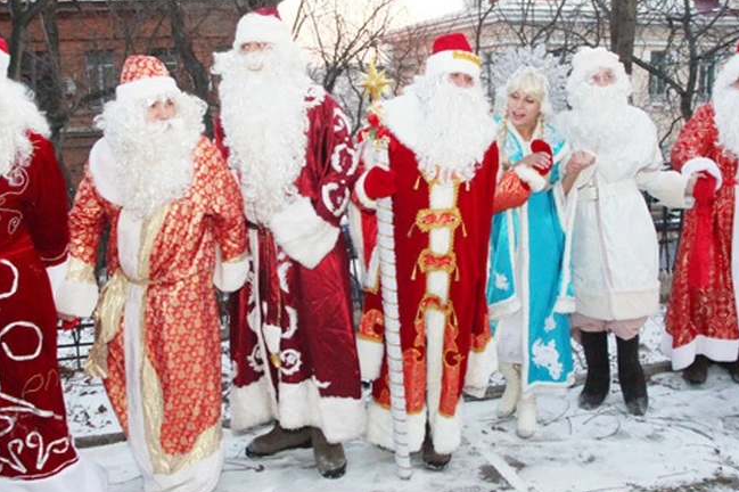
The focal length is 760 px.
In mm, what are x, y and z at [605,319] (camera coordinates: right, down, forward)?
(1326, 413, 4215)

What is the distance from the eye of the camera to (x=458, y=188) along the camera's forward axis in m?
3.51

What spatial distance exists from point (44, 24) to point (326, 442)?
24.7ft

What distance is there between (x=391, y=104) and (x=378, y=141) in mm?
219

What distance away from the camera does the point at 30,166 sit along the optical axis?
2.86 metres

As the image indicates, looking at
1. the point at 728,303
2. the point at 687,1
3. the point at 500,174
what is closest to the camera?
the point at 500,174

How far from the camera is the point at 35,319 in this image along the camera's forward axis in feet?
9.52

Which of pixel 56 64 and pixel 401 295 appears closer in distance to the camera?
pixel 401 295

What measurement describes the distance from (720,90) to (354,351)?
2.88m

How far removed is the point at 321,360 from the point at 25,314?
1.25 meters

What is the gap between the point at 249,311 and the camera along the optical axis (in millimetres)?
3641

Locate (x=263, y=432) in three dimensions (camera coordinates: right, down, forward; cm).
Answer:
(-60, 106, 435)

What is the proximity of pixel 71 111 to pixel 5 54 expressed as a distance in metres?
5.71

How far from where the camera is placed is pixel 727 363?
4793 millimetres

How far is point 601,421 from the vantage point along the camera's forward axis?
421 cm

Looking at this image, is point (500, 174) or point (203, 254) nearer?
point (203, 254)

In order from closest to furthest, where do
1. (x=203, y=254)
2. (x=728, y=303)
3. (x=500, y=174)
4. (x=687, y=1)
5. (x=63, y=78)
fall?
(x=203, y=254), (x=500, y=174), (x=728, y=303), (x=687, y=1), (x=63, y=78)

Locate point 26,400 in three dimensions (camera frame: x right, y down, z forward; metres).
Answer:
(-1.26, 0.57, 2.88)

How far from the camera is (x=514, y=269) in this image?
3933 mm

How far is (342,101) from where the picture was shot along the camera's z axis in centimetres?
842

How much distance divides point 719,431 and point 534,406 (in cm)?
102

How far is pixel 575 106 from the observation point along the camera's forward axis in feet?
14.0

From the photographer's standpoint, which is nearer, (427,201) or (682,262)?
(427,201)
